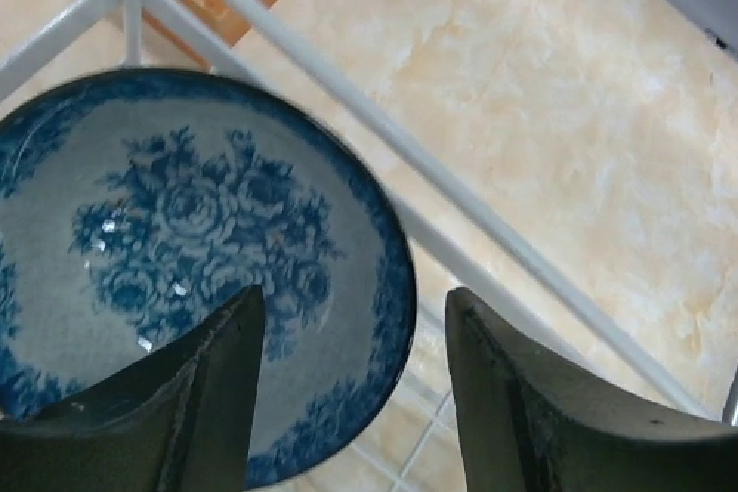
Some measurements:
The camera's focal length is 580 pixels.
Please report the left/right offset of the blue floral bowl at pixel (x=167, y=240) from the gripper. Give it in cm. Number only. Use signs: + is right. -5.7
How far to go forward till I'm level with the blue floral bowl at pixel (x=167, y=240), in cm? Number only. 2.7
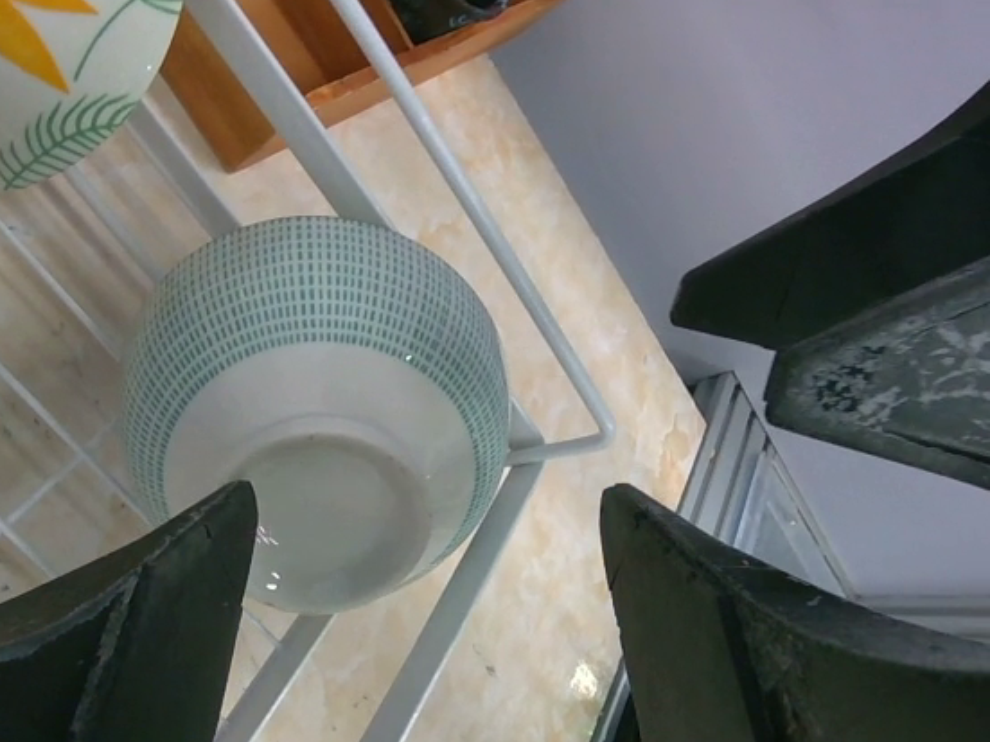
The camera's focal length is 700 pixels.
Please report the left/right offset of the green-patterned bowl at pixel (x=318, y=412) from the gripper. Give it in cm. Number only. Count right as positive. -2.4
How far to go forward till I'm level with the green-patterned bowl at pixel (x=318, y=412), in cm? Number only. 1.6
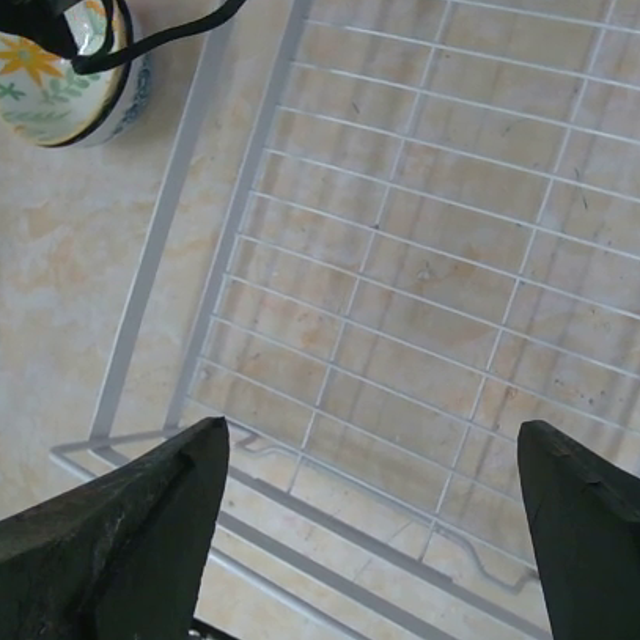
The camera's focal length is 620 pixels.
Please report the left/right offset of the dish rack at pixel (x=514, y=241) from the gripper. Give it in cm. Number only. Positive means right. 7.8
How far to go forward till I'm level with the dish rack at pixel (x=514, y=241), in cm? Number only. 19.4
